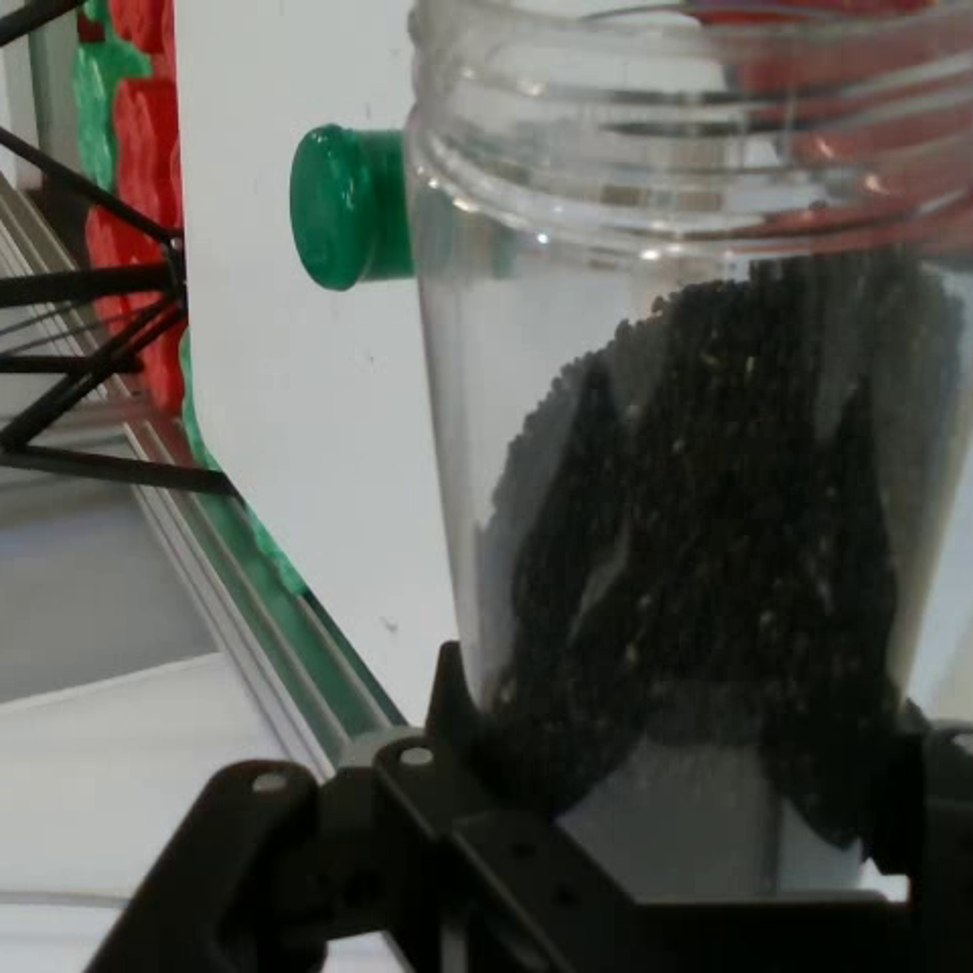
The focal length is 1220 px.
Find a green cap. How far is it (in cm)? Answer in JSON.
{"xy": [349, 207], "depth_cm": 26.9}
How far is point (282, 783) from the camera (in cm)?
13.5
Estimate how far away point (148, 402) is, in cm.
112.0
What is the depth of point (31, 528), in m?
1.068
